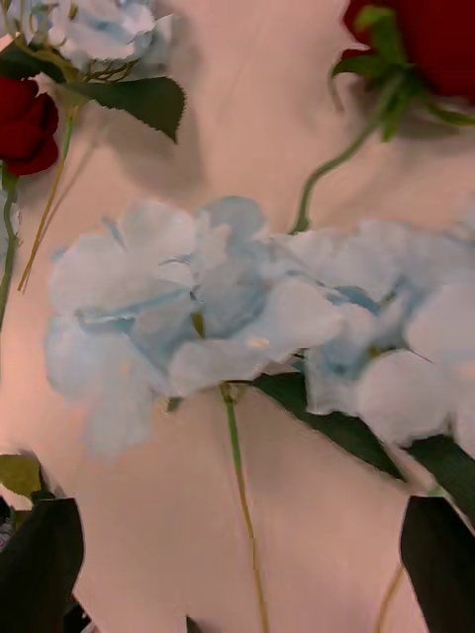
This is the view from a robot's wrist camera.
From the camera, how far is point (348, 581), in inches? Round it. 9in
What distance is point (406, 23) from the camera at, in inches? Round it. 6in
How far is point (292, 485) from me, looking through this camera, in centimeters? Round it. 25cm
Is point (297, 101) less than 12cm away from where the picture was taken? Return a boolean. false
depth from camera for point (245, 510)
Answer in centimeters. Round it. 26cm
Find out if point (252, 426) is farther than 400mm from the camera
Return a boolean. false
